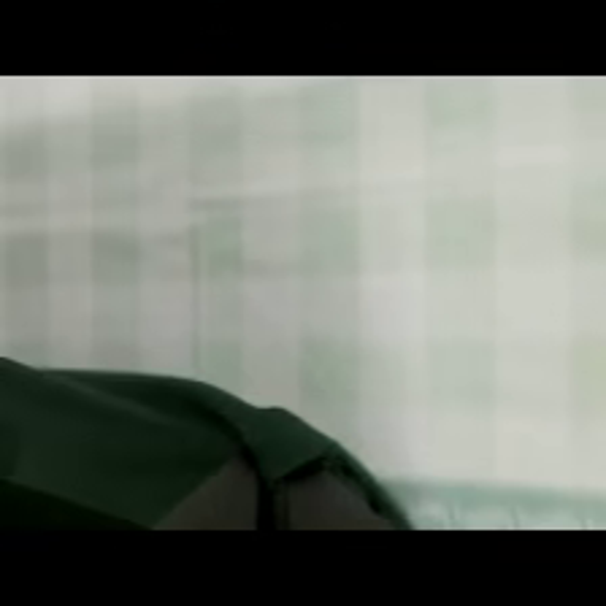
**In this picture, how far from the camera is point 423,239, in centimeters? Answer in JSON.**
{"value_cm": 38.2}

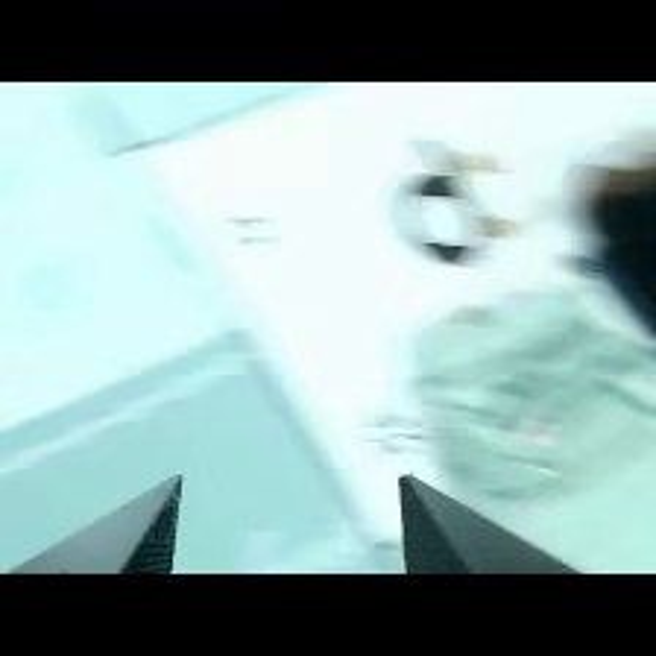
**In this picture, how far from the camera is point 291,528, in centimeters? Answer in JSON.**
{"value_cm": 41.2}

